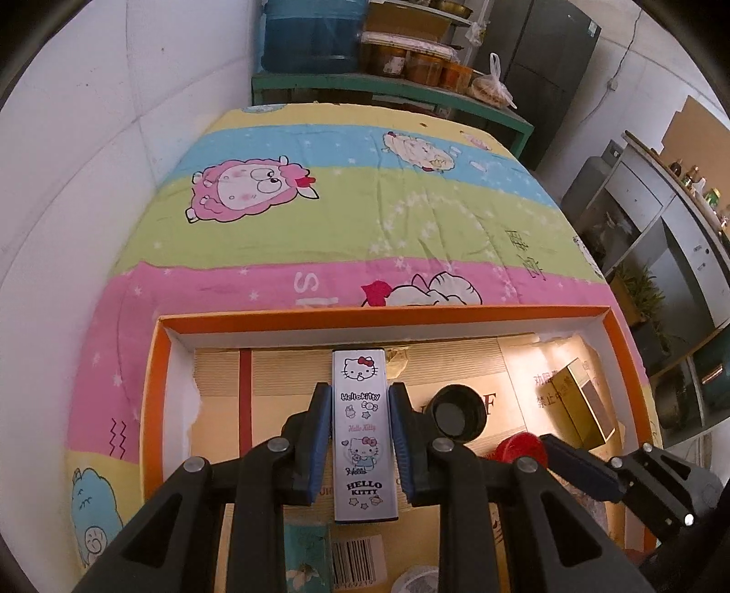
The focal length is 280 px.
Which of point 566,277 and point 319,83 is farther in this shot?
point 319,83

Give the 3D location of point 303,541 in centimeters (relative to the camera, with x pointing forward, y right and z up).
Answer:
(9.0, -2.5, -9.5)

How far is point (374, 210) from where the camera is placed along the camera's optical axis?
212mm

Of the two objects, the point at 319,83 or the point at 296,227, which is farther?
the point at 319,83

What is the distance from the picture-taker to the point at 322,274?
6.69 inches

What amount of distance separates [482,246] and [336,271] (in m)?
0.126

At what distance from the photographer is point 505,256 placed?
0.211 m

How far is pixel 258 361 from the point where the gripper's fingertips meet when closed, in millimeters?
53

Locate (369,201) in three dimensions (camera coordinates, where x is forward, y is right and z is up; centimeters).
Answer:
(21.8, 0.6, 9.7)

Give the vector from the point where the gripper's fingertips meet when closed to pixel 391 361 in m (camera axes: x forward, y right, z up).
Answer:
(0.013, 0.016, 0.013)

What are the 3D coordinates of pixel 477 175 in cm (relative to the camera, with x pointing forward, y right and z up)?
(28.7, 14.0, 17.3)

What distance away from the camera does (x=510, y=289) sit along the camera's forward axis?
19.0 centimetres

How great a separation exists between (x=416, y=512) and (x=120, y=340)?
0.621ft

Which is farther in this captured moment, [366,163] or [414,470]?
[366,163]

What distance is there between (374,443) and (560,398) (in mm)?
130

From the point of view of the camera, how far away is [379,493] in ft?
0.314

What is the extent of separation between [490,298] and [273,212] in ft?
0.564

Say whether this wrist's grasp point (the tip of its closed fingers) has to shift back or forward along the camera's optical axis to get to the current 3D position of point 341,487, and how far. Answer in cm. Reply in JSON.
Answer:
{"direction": "back", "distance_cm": 3.3}

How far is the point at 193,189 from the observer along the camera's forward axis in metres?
0.202

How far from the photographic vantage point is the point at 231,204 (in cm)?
19.7

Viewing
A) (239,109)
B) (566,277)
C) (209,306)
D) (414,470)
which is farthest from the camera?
(239,109)

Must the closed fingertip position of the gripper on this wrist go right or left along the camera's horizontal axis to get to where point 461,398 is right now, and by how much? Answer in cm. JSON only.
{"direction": "right", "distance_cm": 5.0}

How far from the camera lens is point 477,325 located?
146 mm

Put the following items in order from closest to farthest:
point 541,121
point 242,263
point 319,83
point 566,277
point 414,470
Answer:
point 414,470 < point 242,263 < point 566,277 < point 319,83 < point 541,121

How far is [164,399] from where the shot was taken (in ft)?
0.320

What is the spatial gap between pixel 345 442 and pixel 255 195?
7.82 inches
